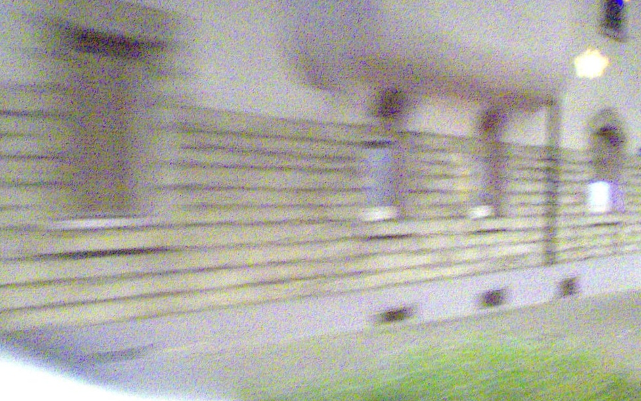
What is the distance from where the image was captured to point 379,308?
328 inches

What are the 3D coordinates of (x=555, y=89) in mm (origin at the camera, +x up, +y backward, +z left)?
(1664, -10636, -3673)

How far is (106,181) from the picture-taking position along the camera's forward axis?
19.7 ft

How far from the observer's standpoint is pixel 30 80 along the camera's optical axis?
529 cm

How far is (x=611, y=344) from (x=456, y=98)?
12.0ft

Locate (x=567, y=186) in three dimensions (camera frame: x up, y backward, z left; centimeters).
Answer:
(23, -1209, -440)

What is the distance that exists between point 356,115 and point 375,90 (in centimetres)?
38

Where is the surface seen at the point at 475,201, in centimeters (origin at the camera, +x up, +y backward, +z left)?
(-2, -990, -228)

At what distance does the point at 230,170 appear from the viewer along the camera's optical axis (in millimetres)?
6716

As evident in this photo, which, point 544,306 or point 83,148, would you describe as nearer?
point 83,148

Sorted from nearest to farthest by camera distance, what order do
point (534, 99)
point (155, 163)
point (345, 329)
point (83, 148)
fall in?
point (83, 148) → point (155, 163) → point (345, 329) → point (534, 99)

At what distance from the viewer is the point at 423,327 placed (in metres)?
8.38

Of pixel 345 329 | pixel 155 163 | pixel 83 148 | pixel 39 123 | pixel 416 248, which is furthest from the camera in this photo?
pixel 416 248

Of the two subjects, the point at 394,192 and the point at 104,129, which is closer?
the point at 104,129

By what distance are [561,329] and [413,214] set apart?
237cm

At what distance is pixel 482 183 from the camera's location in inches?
432

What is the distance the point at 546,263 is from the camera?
1142cm

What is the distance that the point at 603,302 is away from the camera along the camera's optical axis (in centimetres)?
1159

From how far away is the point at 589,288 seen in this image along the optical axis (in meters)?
13.0

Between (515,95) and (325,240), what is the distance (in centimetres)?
424

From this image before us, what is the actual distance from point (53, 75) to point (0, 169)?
1011 millimetres

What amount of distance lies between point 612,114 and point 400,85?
6392 millimetres

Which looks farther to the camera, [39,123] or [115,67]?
[115,67]
